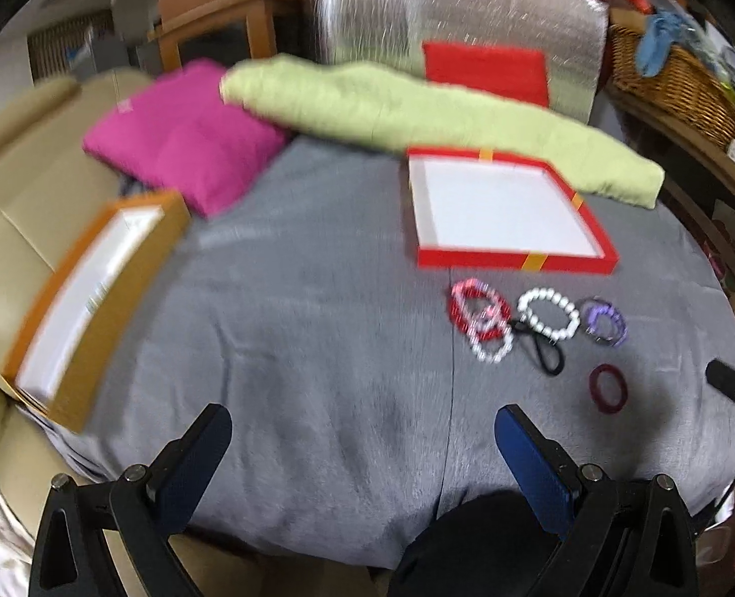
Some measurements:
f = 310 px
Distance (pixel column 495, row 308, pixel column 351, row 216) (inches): 8.5
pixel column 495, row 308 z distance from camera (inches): 11.1
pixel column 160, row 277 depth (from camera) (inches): 13.8
